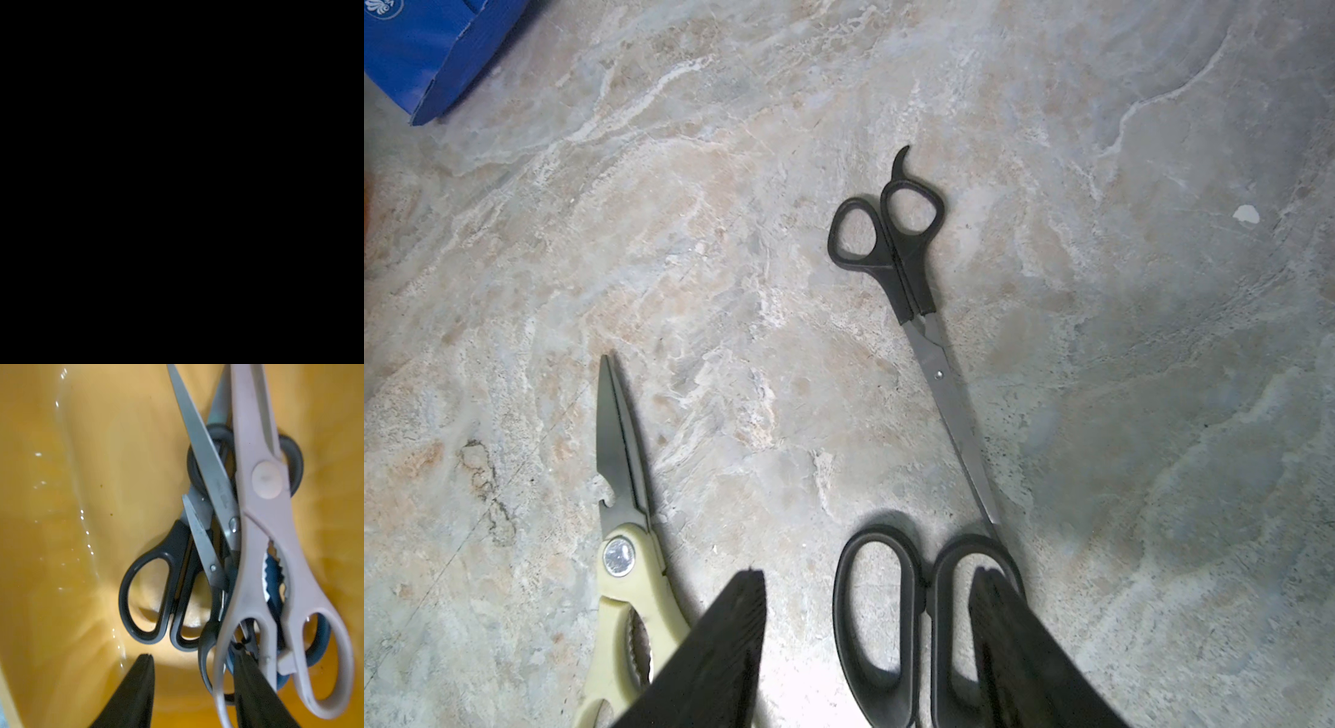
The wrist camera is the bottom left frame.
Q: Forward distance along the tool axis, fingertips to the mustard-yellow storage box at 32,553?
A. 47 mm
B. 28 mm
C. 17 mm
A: B
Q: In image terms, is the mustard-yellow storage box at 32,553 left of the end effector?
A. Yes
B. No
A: A
